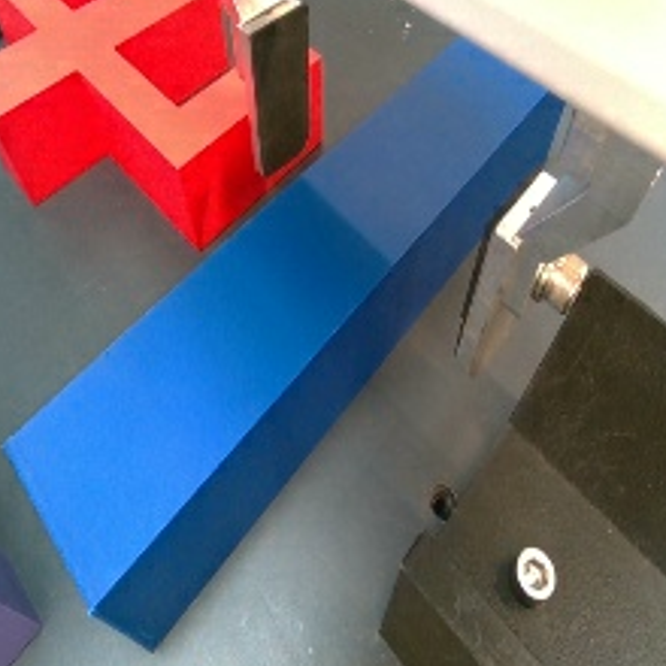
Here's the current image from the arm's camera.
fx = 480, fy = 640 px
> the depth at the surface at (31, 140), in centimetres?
About 17.5 centimetres.
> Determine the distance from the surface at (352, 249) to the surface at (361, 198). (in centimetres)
My estimate is 1.5 centimetres.
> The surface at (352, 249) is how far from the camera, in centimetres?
It's about 12.8 centimetres away.
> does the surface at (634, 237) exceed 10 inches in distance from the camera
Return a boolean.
False
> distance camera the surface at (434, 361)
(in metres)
It's 0.155 metres away.
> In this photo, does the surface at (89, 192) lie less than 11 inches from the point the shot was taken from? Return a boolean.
True
